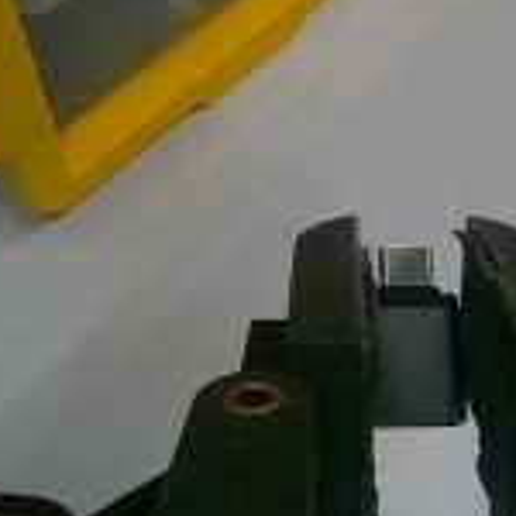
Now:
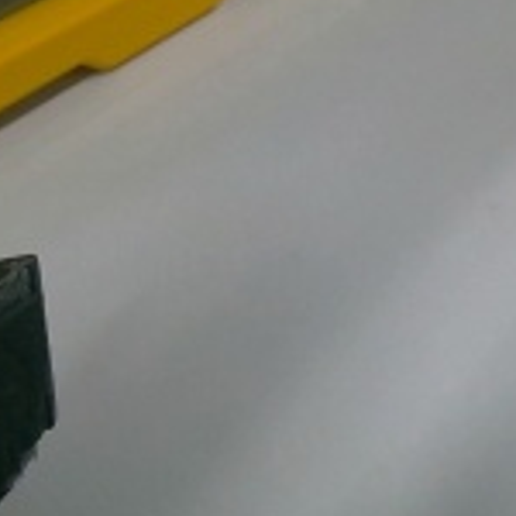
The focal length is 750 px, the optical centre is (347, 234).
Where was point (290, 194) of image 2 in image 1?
[367, 231]
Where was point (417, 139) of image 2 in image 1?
[466, 179]
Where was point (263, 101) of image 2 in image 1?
[339, 138]
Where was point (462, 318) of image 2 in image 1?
hidden
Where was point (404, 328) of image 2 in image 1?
hidden
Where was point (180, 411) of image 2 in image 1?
hidden
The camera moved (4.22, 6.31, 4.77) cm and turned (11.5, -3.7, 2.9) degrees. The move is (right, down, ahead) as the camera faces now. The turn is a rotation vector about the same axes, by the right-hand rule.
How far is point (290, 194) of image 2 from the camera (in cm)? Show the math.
In image 1: (367, 231)
Lens distortion: small
Corrected for the turn = (367, 231) rotated by (-11.5, 3.7, -2.9) degrees = (420, 381)
Shift in y = 381 - 194 = 187 px
Pixels from centre = 381 - 234 = 147 px
Depth = (focal length * move down - pixels from centre * move ahead) / shift = (750 * 6.31 - 147 * 4.77) / 187 = (4732.5 - 701.19) / 187 = 4031.31 / 187 = 21.6 cm
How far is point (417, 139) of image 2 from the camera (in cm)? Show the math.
In image 1: (466, 179)
Lens distortion: small
Corrected for the turn = (466, 179) rotated by (-11.5, 3.7, -2.9) degrees = (518, 323)
Shift in y = 323 - 139 = 184 px
Pixels from centre = 323 - 234 = 89 px
Depth = (focal length * move down - pixels from centre * move ahead) / shift = (750 * 6.31 - 89 * 4.77) / 184 = (4732.5 - 424.53) / 184 = 4307.97 / 184 = 23.4 cm
